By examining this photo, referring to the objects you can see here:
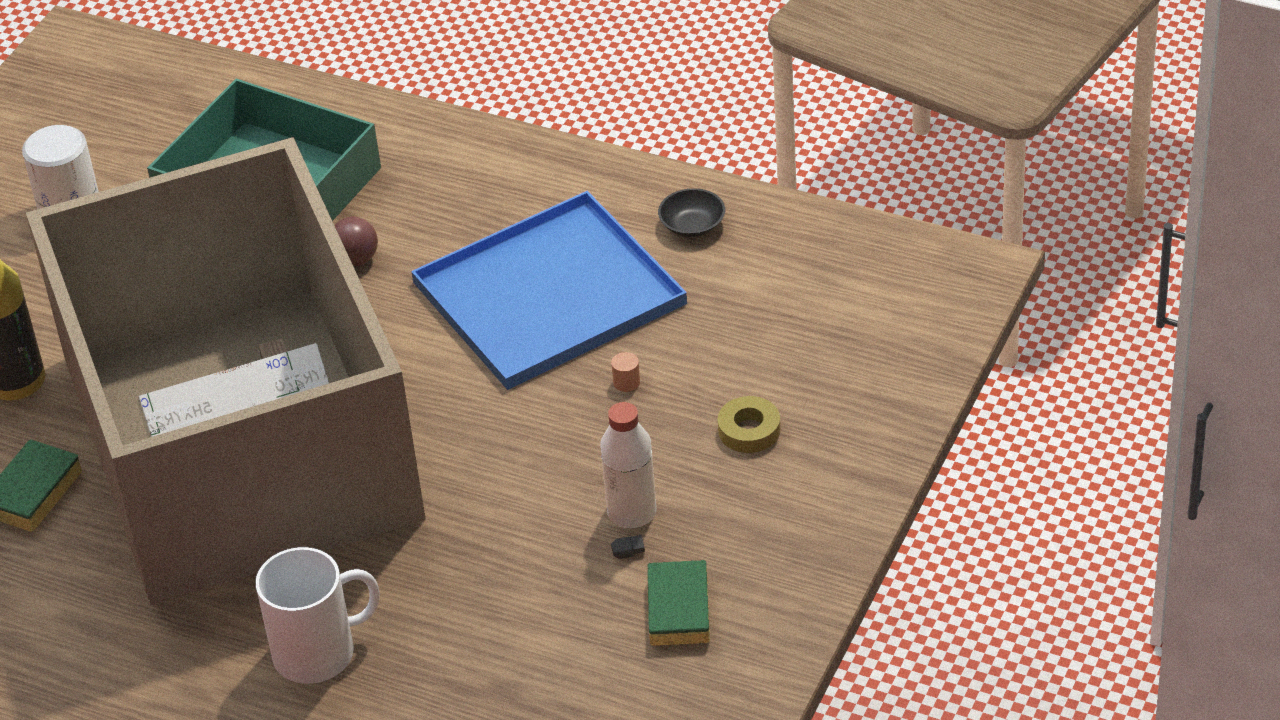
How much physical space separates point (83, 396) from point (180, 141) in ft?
1.53

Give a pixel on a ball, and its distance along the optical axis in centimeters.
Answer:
(357, 239), 347.8 centimeters

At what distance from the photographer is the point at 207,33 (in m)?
5.13

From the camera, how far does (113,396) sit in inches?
133.18

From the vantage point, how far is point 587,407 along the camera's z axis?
3.33 m

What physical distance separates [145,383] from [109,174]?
374 millimetres

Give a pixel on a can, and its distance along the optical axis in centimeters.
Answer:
(58, 165), 351.3 centimeters

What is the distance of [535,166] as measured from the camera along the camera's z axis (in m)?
3.62

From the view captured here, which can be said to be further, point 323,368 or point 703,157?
point 703,157

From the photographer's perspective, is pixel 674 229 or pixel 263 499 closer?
pixel 263 499

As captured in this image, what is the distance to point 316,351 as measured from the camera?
3.29m

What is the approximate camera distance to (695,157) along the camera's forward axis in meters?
4.82

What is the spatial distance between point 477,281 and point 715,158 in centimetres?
138.9

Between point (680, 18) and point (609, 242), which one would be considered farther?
point (680, 18)

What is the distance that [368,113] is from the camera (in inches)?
146.20

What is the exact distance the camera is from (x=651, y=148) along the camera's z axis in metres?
4.84

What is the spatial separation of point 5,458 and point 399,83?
70.39 inches

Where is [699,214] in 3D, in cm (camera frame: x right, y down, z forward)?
(6.9, -16.9, 353.9)

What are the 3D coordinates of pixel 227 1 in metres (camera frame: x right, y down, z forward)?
(-0.701, -0.609, 5.186)
